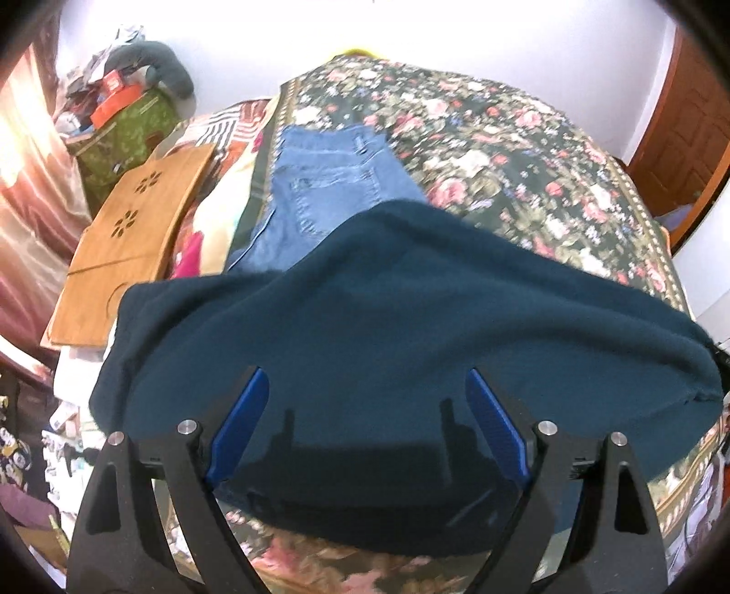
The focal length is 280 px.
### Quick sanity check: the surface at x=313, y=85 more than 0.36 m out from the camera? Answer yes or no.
yes

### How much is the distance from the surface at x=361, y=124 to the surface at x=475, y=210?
around 31.3 cm

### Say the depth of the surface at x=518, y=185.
around 30.3 cm

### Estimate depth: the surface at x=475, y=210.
around 25.3 cm

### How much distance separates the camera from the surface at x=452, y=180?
around 30.5 cm

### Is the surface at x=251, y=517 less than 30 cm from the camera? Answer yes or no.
yes

